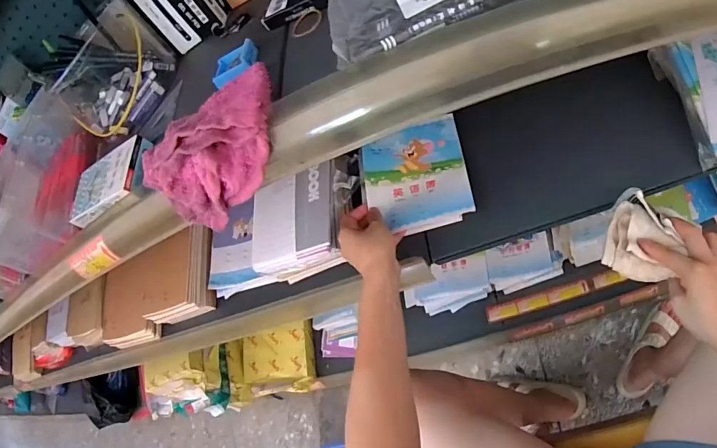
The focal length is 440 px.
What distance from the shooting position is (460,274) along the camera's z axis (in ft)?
3.084

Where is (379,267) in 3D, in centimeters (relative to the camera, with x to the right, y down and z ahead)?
(2.4, 4.9, 49.8)

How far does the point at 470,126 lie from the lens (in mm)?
613

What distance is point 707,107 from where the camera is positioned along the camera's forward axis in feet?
1.369

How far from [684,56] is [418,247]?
46.5cm

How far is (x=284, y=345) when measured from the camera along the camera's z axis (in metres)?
1.108

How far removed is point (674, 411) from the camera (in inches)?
17.97

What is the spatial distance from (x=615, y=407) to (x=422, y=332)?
509mm

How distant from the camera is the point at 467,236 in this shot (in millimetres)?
562

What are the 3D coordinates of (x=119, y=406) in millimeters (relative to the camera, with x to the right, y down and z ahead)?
(-906, 617, 1309)

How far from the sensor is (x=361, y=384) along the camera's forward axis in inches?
16.84

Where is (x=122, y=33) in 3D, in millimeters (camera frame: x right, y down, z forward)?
(-300, -216, 438)

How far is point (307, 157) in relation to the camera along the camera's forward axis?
1.044 feet

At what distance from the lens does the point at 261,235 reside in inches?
25.08
